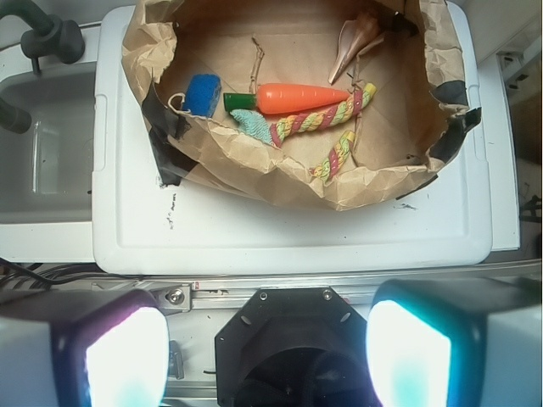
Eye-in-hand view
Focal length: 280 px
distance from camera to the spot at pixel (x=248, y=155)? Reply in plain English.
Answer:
The spot at pixel (x=248, y=155) appears at a camera distance of 18.0 cm.
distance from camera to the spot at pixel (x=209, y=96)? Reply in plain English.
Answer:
The spot at pixel (x=209, y=96) appears at a camera distance of 25.9 cm.
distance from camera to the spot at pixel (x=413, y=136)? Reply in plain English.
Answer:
The spot at pixel (x=413, y=136) appears at a camera distance of 26.3 cm.
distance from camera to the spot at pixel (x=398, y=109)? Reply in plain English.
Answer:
The spot at pixel (x=398, y=109) appears at a camera distance of 27.1 cm.
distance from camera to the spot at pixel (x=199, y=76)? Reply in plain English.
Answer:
The spot at pixel (x=199, y=76) appears at a camera distance of 26.5 cm.
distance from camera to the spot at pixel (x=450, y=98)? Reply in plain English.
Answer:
The spot at pixel (x=450, y=98) appears at a camera distance of 17.6 cm.
